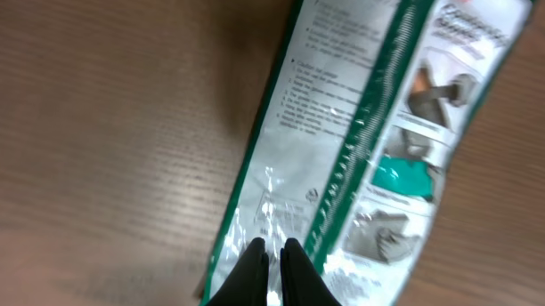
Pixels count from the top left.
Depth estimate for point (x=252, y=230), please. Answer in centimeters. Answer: 18.2cm
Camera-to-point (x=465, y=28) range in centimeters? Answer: 16.4cm
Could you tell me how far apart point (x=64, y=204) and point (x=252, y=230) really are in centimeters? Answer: 11.9cm
